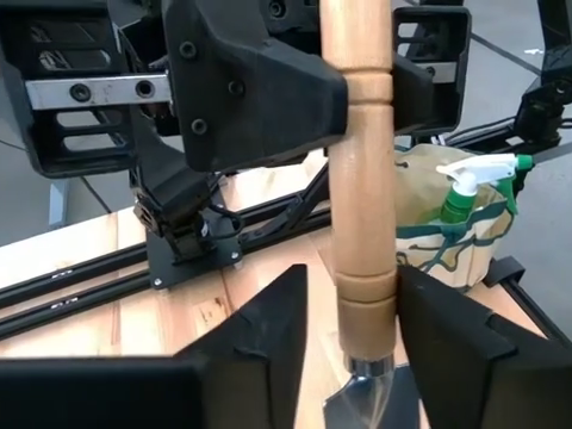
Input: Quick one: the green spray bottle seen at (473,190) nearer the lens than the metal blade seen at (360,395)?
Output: No.
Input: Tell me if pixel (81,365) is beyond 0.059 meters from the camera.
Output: No.
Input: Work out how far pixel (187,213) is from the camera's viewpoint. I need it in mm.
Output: 484 millimeters.
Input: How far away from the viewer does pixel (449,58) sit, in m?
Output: 0.179 meters.
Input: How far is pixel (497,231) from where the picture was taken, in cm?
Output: 40.4 centimeters.
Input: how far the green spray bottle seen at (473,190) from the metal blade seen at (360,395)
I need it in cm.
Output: 36.5 centimeters.
